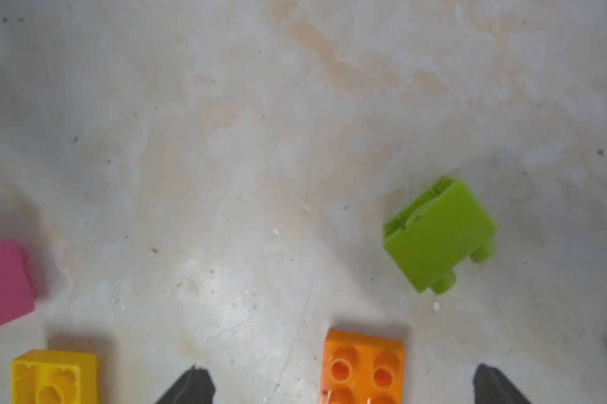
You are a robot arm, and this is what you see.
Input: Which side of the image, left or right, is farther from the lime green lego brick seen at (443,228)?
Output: left
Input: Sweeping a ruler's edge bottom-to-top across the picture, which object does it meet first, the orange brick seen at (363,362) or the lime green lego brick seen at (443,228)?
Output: the orange brick
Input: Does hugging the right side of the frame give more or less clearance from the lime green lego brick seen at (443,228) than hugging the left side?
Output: less
